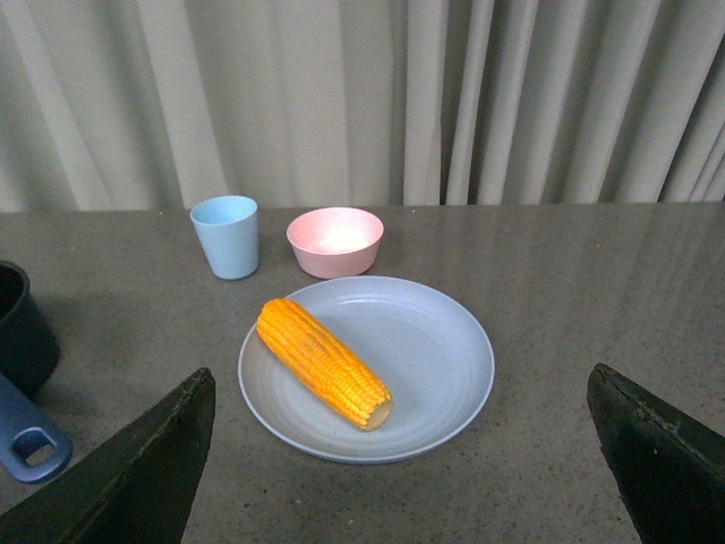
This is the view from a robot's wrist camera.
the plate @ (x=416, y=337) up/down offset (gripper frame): down by 21.1 cm
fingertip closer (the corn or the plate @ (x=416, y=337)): corn
